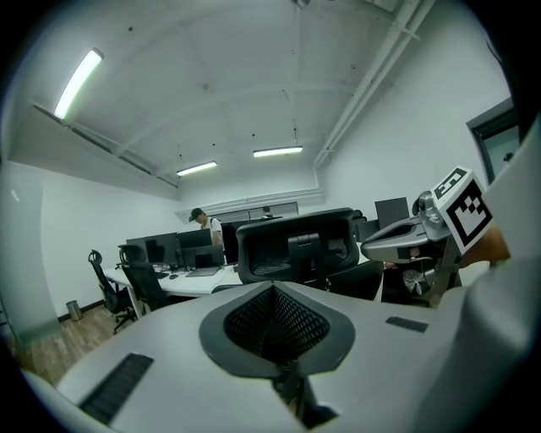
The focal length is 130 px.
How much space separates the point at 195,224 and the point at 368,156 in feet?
18.702

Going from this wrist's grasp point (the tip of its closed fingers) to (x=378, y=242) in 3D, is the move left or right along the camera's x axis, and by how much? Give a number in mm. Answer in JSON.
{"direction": "right", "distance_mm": 164}

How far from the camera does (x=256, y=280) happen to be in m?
0.311

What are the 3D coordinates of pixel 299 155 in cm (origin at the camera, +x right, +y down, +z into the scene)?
(101.2, -220.0, 411.4)

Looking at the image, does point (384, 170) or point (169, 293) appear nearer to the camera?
point (169, 293)

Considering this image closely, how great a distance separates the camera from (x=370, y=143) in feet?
6.224

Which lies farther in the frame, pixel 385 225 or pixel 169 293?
pixel 385 225

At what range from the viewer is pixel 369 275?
288mm

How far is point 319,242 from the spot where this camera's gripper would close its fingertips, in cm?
13.3

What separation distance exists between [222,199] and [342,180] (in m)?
3.919

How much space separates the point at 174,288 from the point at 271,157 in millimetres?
4391

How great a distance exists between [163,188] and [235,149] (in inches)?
118.51

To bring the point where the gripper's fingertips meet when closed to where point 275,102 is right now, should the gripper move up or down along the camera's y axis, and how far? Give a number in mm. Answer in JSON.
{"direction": "up", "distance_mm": 2393}

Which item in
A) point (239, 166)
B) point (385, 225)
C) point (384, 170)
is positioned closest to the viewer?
point (385, 225)

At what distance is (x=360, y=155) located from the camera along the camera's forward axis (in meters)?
2.268

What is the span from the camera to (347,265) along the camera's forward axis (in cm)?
29.9

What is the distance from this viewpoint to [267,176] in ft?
13.976

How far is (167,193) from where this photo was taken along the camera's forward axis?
3960 mm

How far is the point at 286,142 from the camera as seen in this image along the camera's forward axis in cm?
338.1

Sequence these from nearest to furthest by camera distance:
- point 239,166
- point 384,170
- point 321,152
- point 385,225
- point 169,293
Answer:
point 169,293 → point 385,225 → point 384,170 → point 321,152 → point 239,166

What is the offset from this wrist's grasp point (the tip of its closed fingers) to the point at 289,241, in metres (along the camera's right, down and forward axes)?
(0.026, -0.012, 0.114)

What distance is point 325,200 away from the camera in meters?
4.375

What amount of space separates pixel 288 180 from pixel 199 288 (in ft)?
13.193

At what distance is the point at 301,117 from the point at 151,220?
4.978 m

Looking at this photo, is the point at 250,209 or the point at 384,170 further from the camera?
the point at 250,209

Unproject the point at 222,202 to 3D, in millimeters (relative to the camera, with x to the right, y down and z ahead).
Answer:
(-1633, -542, 4195)

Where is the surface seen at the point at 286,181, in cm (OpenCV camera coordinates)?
(56.0, -126.0, 422.7)
